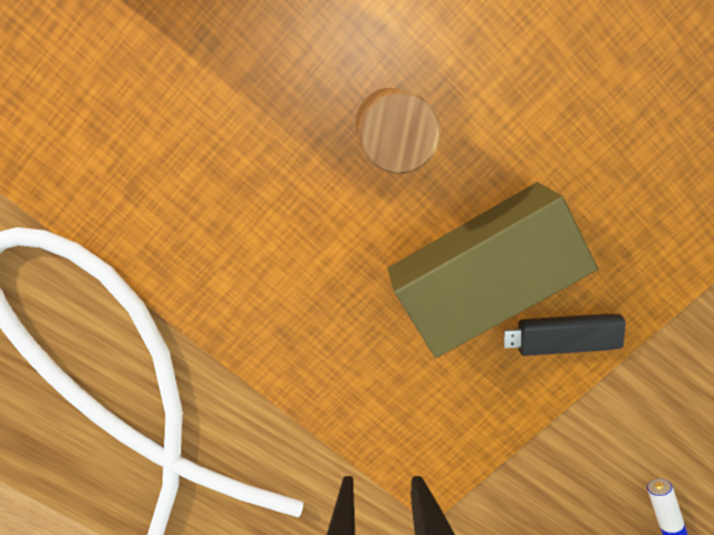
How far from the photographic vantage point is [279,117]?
0.217 metres

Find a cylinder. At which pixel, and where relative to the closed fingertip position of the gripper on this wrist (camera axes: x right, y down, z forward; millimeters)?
(397, 130), offset (6, -94, 41)

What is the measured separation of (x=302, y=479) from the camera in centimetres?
26.8

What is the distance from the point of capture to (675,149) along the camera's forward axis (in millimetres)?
226

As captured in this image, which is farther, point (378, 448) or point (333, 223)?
point (378, 448)

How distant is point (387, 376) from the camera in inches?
9.91

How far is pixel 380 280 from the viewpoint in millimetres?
238

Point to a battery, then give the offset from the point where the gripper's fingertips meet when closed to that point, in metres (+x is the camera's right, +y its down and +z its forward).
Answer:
(666, 507), offset (0.132, 0.055, 0.125)

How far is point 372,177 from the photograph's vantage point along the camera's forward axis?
8.87 inches

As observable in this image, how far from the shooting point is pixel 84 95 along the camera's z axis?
0.212 m

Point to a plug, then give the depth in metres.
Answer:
[567,334], 0.240 metres

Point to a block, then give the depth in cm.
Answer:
(491, 268), 20.8 cm

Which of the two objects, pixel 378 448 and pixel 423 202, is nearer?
pixel 423 202

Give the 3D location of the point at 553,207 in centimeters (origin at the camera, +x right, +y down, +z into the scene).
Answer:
(6.6, -2.0, 20.2)

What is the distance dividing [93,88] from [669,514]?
0.973 ft

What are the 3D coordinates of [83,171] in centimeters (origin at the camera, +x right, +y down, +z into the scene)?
(-10.1, -3.6, 22.1)

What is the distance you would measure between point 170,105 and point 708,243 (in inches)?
8.43

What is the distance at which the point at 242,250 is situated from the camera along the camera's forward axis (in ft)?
0.762

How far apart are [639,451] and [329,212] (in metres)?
0.177

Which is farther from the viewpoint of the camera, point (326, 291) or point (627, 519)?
point (627, 519)

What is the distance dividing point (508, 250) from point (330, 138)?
0.248 ft
